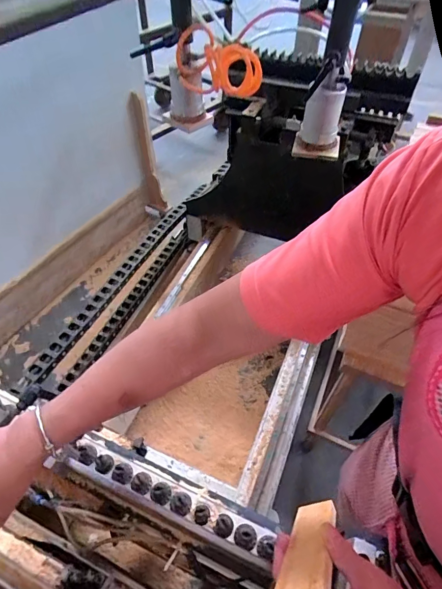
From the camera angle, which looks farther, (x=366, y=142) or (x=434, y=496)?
(x=366, y=142)

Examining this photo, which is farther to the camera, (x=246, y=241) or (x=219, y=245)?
(x=246, y=241)

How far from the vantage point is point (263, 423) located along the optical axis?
3.700ft

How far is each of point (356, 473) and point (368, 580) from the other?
30.2cm

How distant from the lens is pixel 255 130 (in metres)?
1.335

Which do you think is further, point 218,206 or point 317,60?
point 218,206

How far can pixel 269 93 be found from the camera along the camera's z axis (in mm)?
1311

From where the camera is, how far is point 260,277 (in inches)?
12.61

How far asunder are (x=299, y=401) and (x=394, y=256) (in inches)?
39.49

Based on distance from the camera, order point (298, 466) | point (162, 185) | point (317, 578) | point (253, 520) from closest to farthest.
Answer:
point (317, 578), point (253, 520), point (298, 466), point (162, 185)

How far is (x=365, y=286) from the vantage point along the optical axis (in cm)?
26.9

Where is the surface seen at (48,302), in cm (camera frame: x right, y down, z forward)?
(-80.5, 3.8, 167.3)

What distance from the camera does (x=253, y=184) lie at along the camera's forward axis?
5.107ft

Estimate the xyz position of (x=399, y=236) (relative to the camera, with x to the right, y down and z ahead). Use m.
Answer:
(0.118, -0.038, 0.237)

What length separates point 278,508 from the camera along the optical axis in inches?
46.36

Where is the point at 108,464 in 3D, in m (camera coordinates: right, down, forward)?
(-0.166, 0.250, 0.527)

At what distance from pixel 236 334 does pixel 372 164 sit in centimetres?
131.2

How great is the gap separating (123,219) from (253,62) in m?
1.311

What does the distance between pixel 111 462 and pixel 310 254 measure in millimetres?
439

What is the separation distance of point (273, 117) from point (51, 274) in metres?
1.147

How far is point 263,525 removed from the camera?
0.487 meters

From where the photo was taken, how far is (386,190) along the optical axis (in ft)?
0.813

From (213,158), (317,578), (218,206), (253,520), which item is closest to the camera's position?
(317,578)
